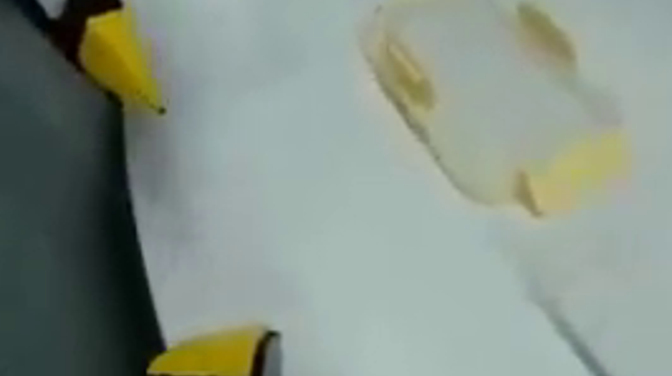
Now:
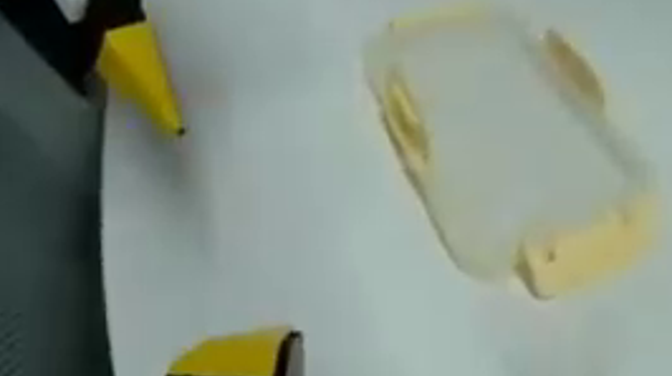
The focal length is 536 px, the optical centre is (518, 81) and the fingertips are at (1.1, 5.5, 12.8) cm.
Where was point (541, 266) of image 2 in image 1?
[538, 191]
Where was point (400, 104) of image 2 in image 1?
[402, 66]
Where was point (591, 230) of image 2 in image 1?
[575, 163]
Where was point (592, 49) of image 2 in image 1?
[562, 17]
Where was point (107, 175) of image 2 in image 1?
[128, 142]
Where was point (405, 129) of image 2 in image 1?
[408, 87]
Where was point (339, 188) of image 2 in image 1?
[351, 140]
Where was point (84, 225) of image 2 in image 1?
[113, 185]
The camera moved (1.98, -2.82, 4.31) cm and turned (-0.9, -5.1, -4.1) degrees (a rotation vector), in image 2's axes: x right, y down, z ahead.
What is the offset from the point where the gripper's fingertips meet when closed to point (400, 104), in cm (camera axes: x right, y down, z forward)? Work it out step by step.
In image 1: (402, 66)
Lens distortion: small
Corrected for the turn = (402, 66) rotated by (0.9, 5.1, 4.1) degrees = (453, 51)
Shift in x = 453 - 400 = 53 px
Pixels from centre = 453 - 518 = -65 px
Depth = (focal length * move right - pixels from centre * move ahead) / shift = (536 * 1.98 - (-65) * 4.31) / 53 = (1061.28 - (-280.15)) / 53 = 1341.43 / 53 = 25.3 cm
Right of the camera = (x - centre x) * depth / focal length = (400 - 518) * 25.3 / 536 = -5.6 cm
Down from the camera = (y - centre y) * depth / focal length = (104 - 81) * 25.3 / 536 = 1.1 cm
Offset = (right, down, depth) - fingertips = (-5.6, 1.1, 25.3) - (1.1, 5.5, 12.8) = (-6.7, -4.4, 12.5) cm
Between the fingers? no
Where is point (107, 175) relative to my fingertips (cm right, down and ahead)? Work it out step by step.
In image 1: (128, 142)
Lens distortion: too large to triangulate
Estimated depth ~ 22.6 cm
Right of the camera ~ -22.5 cm
Down from the camera ~ 5.1 cm
Offset = (right, down, depth) - fingertips = (-22.5, 5.1, 22.6) - (1.1, 5.5, 12.8) = (-23.6, -0.4, 9.8) cm
Between the fingers? no
